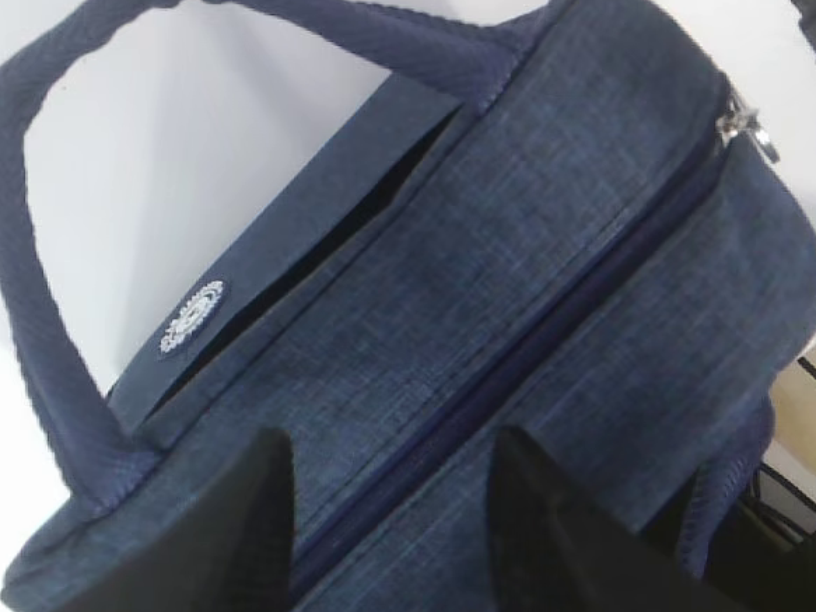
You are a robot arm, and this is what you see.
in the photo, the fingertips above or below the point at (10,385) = below
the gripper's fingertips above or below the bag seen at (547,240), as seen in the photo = below
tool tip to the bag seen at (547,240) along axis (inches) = 2.2
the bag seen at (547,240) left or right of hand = right
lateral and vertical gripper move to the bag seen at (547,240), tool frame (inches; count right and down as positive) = [1.4, -1.2]
